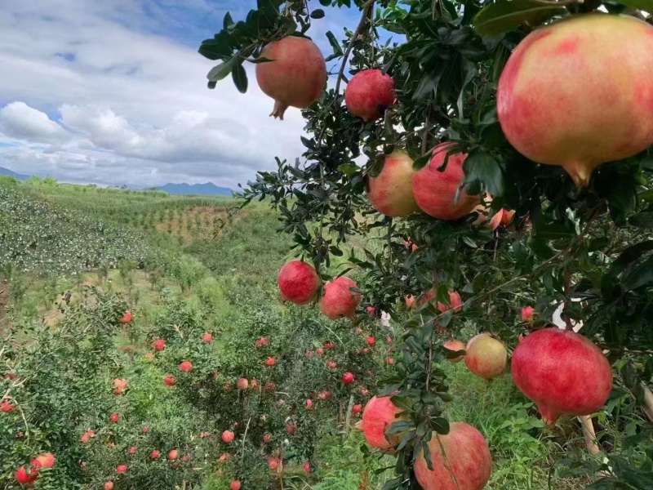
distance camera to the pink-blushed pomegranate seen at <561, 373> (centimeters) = 60
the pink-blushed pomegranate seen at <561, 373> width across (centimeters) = 10
